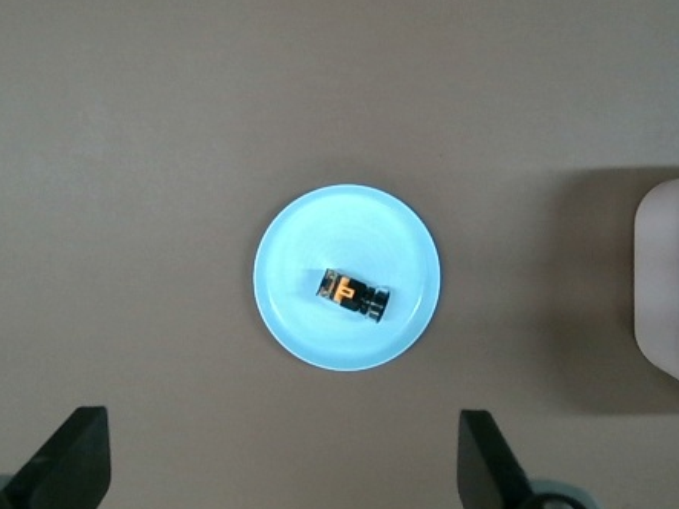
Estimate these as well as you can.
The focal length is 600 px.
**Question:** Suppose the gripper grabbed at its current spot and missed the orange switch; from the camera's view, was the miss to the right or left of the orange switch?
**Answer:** left

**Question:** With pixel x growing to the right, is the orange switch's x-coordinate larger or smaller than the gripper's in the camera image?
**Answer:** larger

